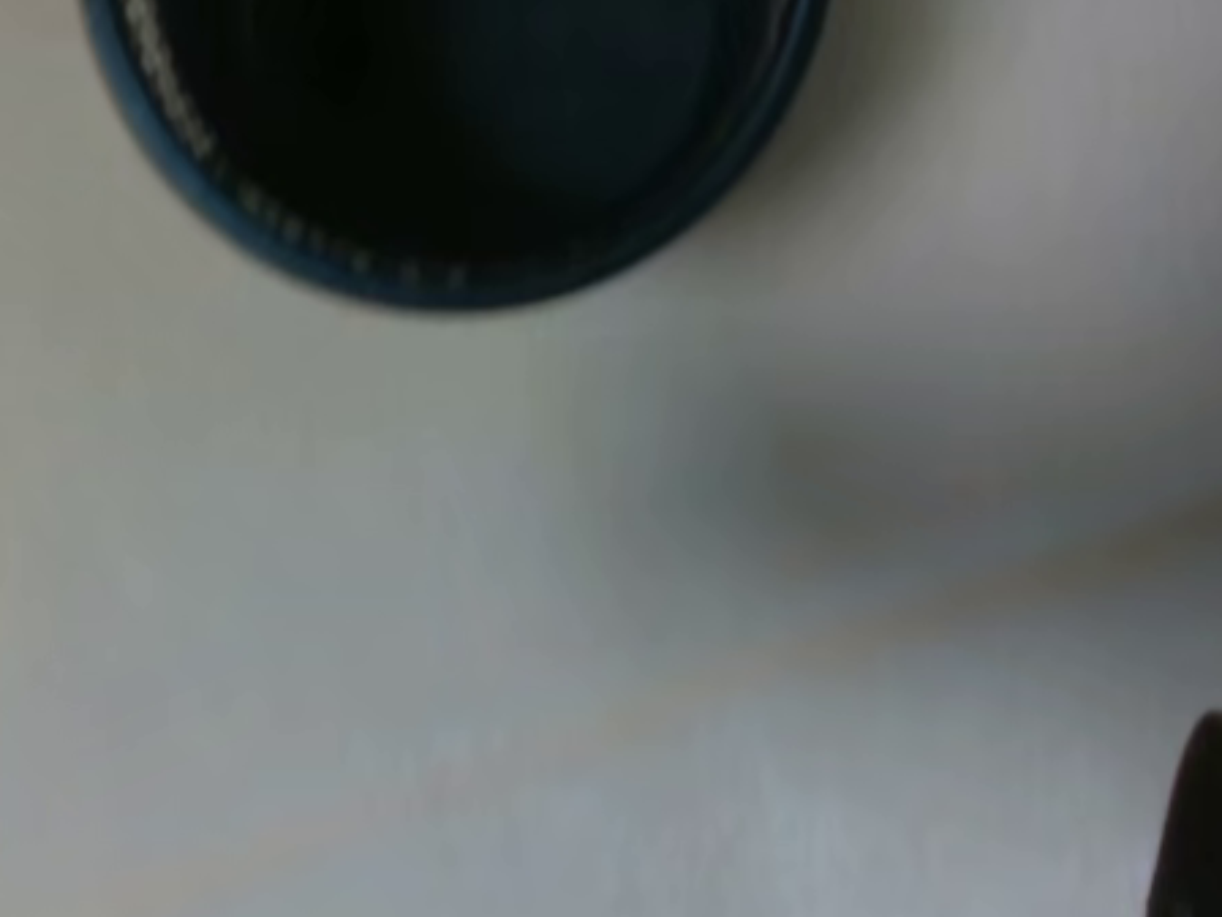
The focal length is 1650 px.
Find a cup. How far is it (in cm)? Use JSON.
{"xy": [455, 17], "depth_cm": 28.5}
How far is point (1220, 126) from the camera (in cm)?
28.3
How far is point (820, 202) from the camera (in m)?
0.289
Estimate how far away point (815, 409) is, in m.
0.294
